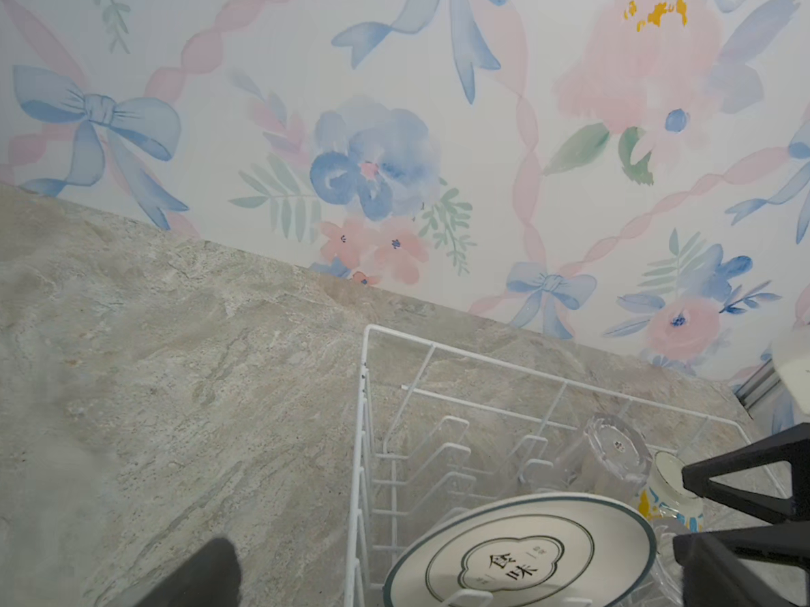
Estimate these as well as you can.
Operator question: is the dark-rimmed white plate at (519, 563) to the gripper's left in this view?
No.
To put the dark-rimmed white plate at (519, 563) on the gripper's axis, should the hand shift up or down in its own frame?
Shift down.
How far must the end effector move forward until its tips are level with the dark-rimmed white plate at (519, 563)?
Around 12.3 cm forward.
